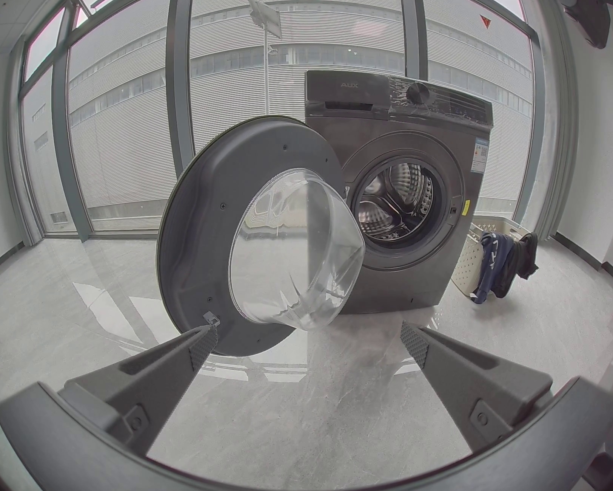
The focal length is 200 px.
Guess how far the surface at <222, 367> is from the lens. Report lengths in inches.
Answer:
23.1 inches
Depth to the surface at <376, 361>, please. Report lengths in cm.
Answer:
61.1 centimeters
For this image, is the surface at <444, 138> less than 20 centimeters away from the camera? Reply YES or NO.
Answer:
NO
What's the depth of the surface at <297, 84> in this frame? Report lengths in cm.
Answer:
94.5 centimeters
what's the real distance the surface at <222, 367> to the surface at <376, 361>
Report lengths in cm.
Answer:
52.4 centimeters
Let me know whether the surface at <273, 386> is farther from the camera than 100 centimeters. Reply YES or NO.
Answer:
NO
